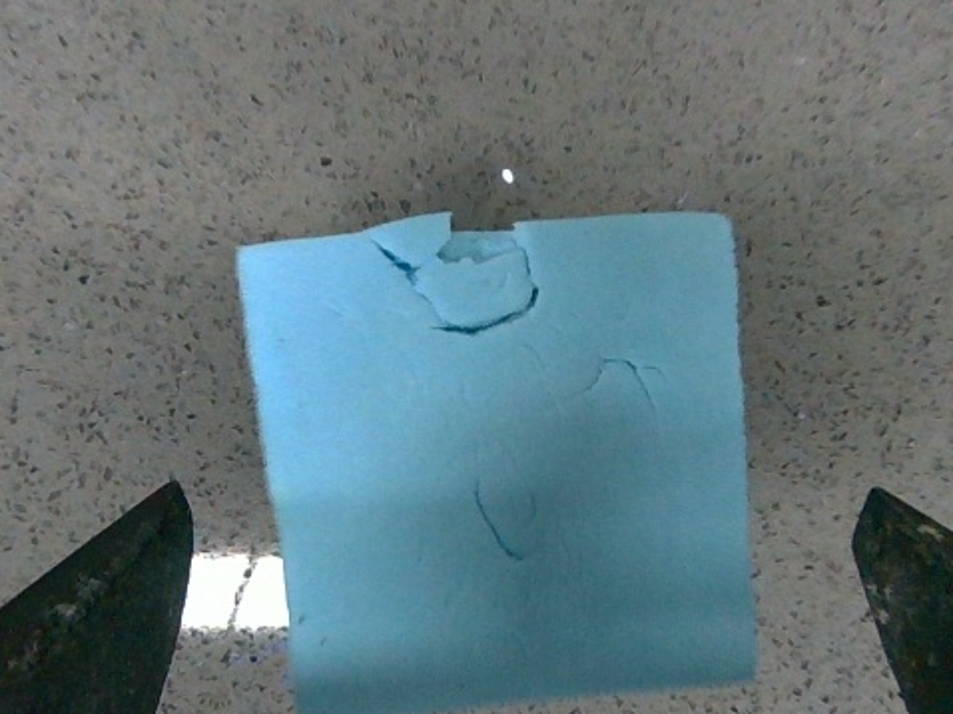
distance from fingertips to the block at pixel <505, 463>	0.5 in
